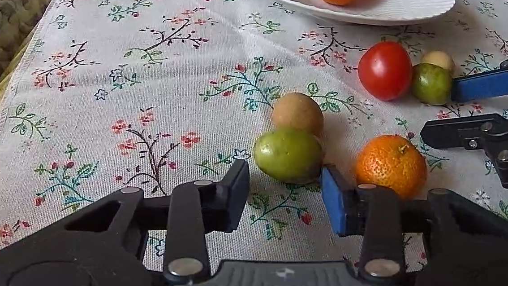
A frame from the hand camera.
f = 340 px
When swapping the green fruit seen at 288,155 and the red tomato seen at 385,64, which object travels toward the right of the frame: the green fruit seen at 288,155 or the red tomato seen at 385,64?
The green fruit.
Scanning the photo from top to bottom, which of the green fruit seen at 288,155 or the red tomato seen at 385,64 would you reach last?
The green fruit.
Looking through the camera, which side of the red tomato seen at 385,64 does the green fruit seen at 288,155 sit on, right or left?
Left.
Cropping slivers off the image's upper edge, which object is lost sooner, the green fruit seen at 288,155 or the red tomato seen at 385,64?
The red tomato.
